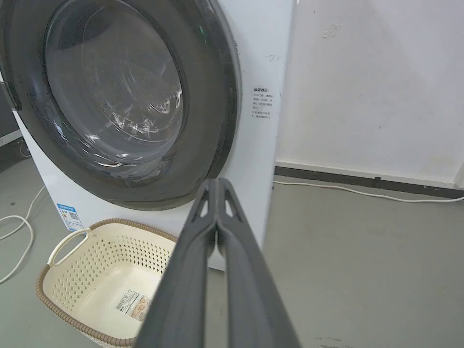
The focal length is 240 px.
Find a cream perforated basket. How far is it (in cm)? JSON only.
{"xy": [97, 285], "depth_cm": 62.1}
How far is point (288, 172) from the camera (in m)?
1.011
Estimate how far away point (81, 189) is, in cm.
62.3
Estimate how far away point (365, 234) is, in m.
0.749
